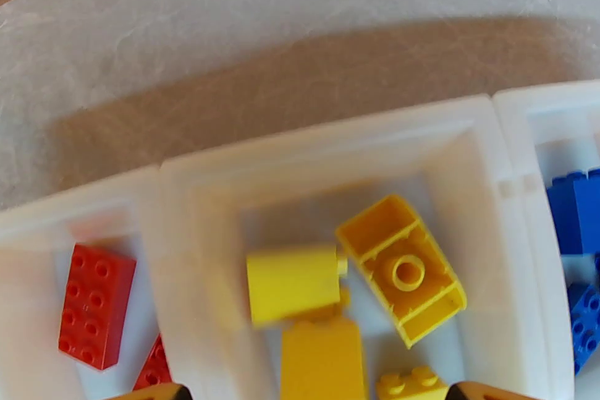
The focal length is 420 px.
Is the separation between the yellow lego @ [387, 241] and the tool tip below 0.2 m? (Y/N) Y
How far ahead along the tool axis is the red lego @ [99, 276] from the TCP? Measure in meters. Number only. 0.092
Is the red lego @ [99, 276] to your left, gripper-wise? (Y/N) Y
Fingertips: closer than 0.1 m to the yellow brick @ [297, 280]? (Y/N) Y
